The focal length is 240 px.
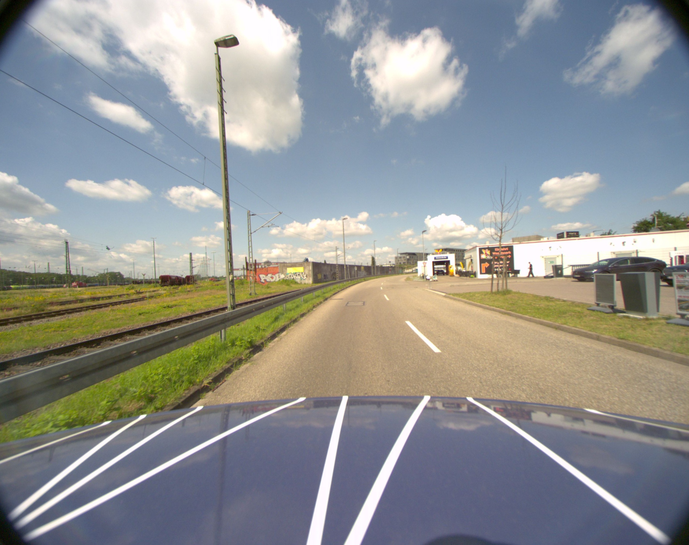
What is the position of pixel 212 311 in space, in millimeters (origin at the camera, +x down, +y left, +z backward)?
(2052, 7639, -13861)

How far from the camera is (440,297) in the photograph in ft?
50.7

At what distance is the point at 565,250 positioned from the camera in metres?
29.3

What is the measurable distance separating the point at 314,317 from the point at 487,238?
8.96 meters

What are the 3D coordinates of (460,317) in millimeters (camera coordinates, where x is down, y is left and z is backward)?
(1550, -4236, -8908)

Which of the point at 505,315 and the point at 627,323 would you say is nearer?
the point at 627,323

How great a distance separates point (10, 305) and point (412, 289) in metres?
36.8

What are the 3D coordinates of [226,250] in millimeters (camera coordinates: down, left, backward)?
(-885, 4283, -8713)

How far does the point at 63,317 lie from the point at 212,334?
17.6 meters

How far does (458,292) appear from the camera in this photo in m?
17.8

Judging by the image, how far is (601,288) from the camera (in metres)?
7.35

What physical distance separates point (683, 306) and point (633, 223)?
254ft

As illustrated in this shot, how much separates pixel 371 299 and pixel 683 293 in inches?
462

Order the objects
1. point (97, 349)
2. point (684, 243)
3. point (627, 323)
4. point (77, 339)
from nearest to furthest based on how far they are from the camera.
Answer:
1. point (627, 323)
2. point (97, 349)
3. point (77, 339)
4. point (684, 243)

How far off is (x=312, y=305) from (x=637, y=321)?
1019 centimetres

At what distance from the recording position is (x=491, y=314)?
30.0ft

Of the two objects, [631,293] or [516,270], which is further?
[516,270]

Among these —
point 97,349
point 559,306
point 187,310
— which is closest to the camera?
point 97,349

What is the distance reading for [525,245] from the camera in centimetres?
3059

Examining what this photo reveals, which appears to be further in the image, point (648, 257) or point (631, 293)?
point (648, 257)

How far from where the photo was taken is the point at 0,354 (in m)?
6.24

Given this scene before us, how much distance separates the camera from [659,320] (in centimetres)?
659

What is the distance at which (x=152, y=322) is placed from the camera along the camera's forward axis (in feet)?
35.0
